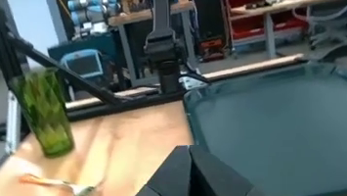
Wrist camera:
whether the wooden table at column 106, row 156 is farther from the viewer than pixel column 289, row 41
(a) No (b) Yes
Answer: a
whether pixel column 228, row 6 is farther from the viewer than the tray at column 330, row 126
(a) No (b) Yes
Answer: b
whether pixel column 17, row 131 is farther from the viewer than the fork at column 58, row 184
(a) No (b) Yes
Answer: b
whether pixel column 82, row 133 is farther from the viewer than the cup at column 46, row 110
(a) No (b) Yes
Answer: b
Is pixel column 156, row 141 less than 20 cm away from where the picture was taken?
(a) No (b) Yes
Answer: a
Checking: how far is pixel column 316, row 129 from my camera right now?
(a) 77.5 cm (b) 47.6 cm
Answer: b
